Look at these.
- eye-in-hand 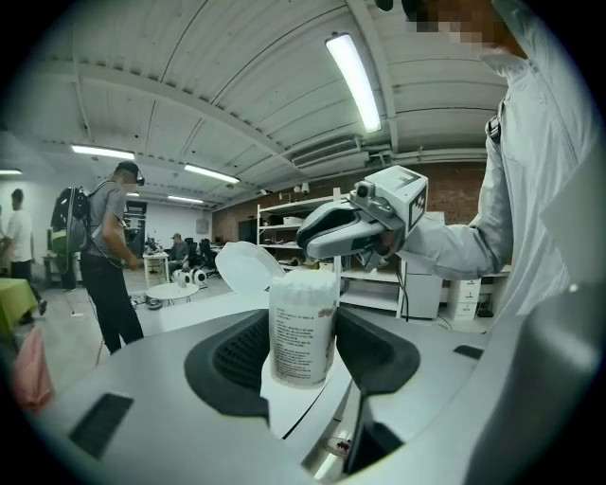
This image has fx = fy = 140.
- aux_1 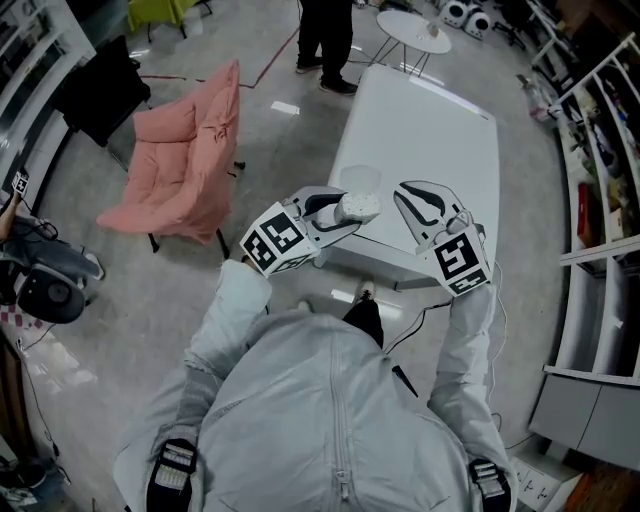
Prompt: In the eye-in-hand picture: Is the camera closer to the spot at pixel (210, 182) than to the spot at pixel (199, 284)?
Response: no

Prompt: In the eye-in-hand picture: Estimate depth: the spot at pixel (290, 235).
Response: Estimated at 379 centimeters.

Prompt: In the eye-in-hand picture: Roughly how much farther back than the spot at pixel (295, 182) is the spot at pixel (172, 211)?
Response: 92 centimeters.

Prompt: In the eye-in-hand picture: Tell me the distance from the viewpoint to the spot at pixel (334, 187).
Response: Roughly 321 centimeters.

